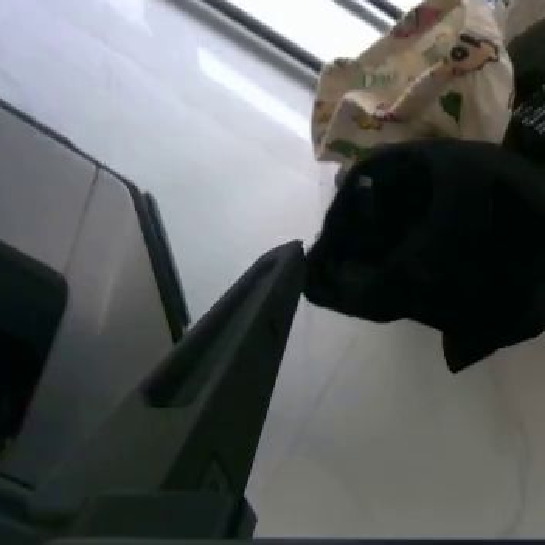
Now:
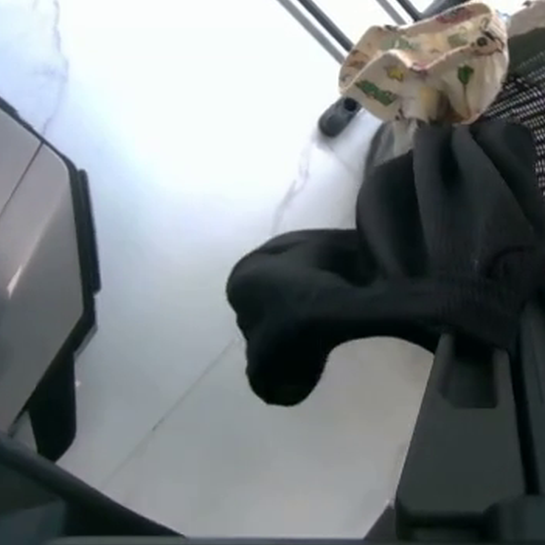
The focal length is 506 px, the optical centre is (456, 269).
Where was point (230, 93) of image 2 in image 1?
[231, 175]
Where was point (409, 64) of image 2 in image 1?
[371, 110]
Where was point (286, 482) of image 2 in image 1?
out of view
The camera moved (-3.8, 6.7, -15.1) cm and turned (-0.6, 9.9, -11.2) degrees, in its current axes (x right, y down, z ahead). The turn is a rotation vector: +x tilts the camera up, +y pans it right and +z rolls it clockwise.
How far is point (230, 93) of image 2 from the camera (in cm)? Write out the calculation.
In image 1: (231, 175)
Lens distortion: small
With the camera's turn undone = (231, 175) rotated by (0.6, -9.9, 11.2) degrees = (143, 105)
Shift in x = 143 - 230 = -87 px
Pixels from centre = 143 - 456 = -313 px
Depth = (focal length × move right - pixels from centre × move ahead) / shift = (506 × (-3.8) - (-313) × (-15.1)) / (-87) = (-1922.8 - 4726.3) / (-87) = -6649.1 / (-87) = 76.4 cm
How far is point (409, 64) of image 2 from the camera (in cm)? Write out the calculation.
In image 1: (371, 110)
Lens distortion: small
With the camera's turn undone = (371, 110) rotated by (0.6, -9.9, 11.2) degrees = (313, 75)
Shift in x = 313 - 409 = -96 px
Pixels from centre = 313 - 456 = -143 px
Depth = (focal length × move right - pixels from centre × move ahead) / shift = (506 × (-3.8) - (-143) × (-15.1)) / (-96) = (-1922.8 - 2159.3) / (-96) = -4082.1 / (-96) = 42.5 cm
